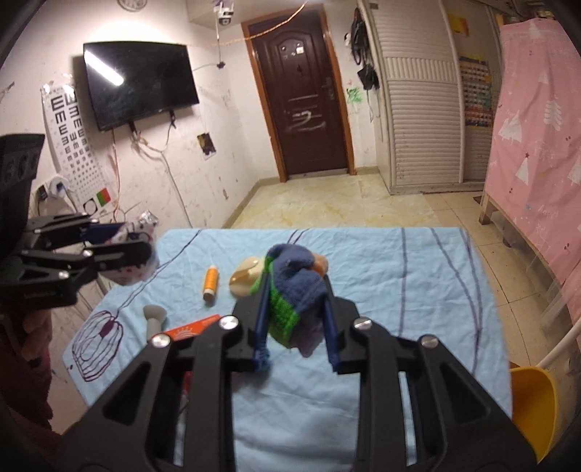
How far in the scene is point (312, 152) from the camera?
8.063ft

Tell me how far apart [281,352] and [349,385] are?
0.07m

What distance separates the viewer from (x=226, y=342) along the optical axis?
0.07 metres

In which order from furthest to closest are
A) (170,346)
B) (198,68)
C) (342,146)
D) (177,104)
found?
(342,146) > (198,68) > (177,104) > (170,346)

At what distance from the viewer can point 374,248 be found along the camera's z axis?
27.8 cm

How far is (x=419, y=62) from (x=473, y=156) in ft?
3.26

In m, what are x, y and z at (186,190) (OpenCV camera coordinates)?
(-0.772, -0.275, 1.442)

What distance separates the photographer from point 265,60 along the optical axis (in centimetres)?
191.8

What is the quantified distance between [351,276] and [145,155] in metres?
1.34

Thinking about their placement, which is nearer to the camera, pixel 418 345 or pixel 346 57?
pixel 418 345

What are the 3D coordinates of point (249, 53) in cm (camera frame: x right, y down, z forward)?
(-49.3, -189.4, 184.0)

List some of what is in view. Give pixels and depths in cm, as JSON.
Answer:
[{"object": "orange tube", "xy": [211, 281], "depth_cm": 27.3}, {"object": "blue cloth", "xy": [399, 276], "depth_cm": 23.1}, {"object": "cream dome", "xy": [242, 280], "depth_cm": 26.4}, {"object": "striped knit sock", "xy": [291, 291], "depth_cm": 9.9}]

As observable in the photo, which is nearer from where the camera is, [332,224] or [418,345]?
[418,345]

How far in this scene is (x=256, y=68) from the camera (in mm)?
1928

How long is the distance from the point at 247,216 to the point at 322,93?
5.038 feet

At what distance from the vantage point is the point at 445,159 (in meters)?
1.59

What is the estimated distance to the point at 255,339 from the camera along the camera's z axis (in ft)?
0.24

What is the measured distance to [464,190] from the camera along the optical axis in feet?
5.50
